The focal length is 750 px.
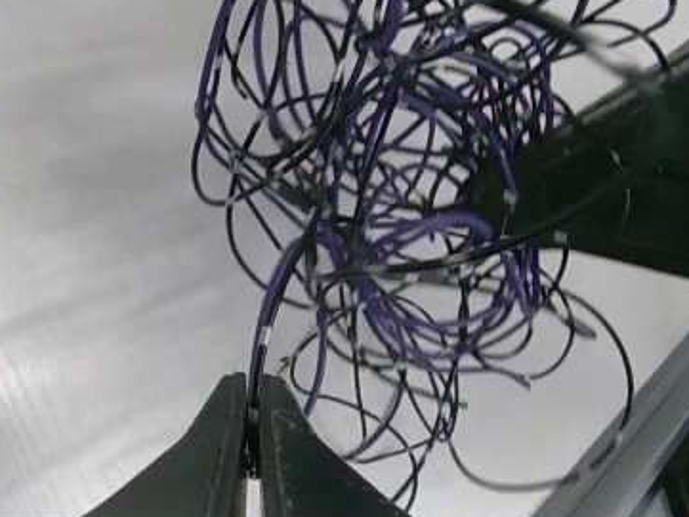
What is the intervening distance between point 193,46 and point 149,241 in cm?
7.3

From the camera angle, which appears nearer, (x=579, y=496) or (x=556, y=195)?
(x=556, y=195)

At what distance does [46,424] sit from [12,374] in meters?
0.02

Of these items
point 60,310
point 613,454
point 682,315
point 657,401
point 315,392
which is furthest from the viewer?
point 682,315

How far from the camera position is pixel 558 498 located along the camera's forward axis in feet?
1.20

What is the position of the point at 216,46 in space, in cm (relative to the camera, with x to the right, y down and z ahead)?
(-4.5, -7.3, 25.6)

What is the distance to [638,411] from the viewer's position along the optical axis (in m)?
0.44

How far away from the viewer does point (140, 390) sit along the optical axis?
0.21 m

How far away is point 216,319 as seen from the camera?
0.785 feet

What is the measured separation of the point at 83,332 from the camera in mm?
206

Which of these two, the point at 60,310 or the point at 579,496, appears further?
the point at 579,496

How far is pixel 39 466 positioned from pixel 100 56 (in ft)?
0.41

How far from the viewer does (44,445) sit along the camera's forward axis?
19.2 centimetres

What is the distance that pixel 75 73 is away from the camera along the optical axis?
22.0 cm

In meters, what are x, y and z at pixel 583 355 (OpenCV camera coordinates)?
(0.123, 0.052, 0.404)

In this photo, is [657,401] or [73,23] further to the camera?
[657,401]

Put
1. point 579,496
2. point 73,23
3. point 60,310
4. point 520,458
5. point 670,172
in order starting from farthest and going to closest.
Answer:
point 579,496 → point 520,458 → point 73,23 → point 60,310 → point 670,172

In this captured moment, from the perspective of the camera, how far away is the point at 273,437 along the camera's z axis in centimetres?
10.4

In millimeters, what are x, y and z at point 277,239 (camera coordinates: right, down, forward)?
(-26, -7, 266)

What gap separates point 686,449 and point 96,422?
0.38 m

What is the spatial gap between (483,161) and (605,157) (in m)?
0.03

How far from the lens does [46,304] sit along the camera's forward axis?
0.20 metres

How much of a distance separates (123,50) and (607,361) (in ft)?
1.02
